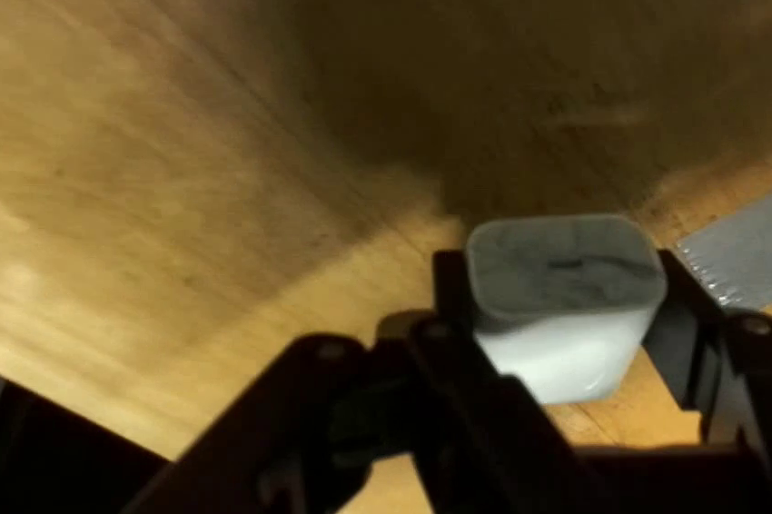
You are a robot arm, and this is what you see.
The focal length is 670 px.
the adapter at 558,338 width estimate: 0.040 meters
